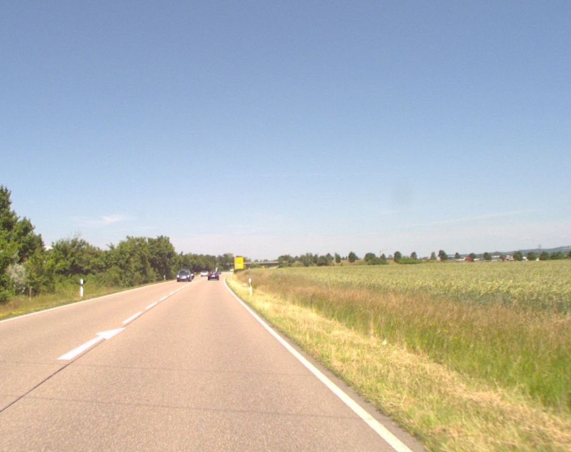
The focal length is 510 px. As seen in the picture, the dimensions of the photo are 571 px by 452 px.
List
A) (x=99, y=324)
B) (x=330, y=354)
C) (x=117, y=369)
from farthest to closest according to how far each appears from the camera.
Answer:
(x=99, y=324)
(x=330, y=354)
(x=117, y=369)

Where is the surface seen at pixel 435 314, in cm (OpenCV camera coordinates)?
(329, 203, 1237)

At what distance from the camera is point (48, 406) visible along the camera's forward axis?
527cm

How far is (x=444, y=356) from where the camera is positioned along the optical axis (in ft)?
30.2

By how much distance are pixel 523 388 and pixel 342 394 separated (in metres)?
2.42

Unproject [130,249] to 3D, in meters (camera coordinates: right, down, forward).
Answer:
(-19.54, 2.82, 61.07)

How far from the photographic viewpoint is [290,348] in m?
9.87

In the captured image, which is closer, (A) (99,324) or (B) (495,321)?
(B) (495,321)

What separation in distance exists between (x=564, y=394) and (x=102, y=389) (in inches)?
216

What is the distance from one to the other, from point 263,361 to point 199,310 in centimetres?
1074

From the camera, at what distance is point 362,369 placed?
7568 millimetres

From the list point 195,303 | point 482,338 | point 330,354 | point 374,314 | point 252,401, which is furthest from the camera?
point 195,303

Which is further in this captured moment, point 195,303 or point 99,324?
point 195,303

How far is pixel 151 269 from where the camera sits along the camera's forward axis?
247ft

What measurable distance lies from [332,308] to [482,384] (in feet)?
34.8

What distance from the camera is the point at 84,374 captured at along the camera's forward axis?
6.99 meters

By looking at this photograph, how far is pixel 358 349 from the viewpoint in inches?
371

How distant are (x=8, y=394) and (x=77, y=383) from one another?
997mm

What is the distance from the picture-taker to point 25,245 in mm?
36844

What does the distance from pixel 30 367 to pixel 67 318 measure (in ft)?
27.6

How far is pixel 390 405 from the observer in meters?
5.64

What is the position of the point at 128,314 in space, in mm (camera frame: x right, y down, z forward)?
(-5585, 3073, 17135)

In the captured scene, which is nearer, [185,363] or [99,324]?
[185,363]
